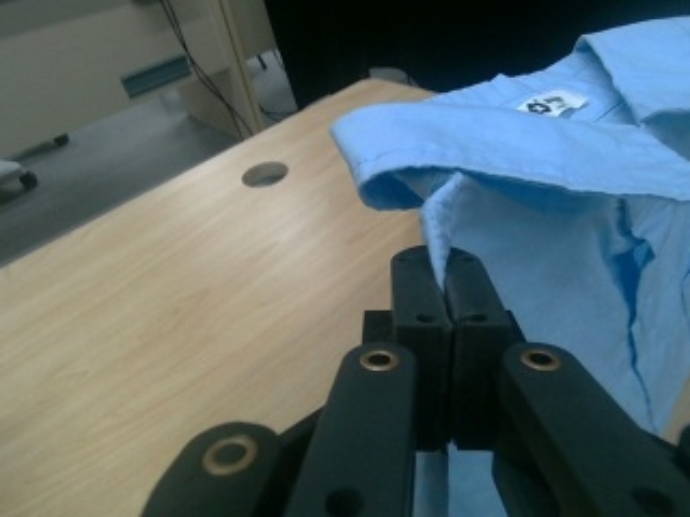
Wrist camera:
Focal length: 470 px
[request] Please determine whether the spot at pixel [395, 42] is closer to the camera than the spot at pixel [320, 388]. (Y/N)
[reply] N.
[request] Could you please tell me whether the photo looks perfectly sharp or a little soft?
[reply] A little soft and grainy
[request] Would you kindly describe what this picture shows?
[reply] A black robotic gripper is pinching part of a light blue garment above a wooden table, with a grey floor and some cables in the background.
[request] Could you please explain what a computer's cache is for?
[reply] A cache keeps frequently used data close at hand so that it can be accessed more quickly.
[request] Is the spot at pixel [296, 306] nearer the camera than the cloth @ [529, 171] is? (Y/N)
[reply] N.
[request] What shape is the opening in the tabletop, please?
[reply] Round
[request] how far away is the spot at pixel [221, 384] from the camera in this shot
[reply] 31.2 cm.
